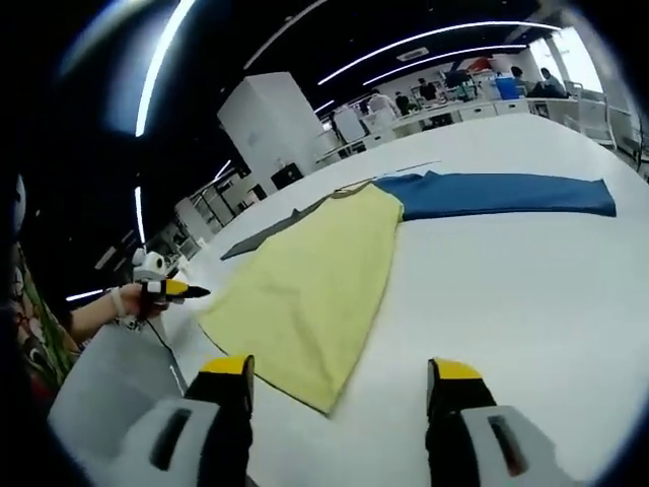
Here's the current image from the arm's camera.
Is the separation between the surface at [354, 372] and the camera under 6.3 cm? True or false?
false
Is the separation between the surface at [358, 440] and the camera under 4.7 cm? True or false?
false
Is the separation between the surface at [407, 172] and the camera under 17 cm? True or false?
false
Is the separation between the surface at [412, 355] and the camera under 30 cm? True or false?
true
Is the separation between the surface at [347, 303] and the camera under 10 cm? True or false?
false
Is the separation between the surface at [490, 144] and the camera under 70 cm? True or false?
true
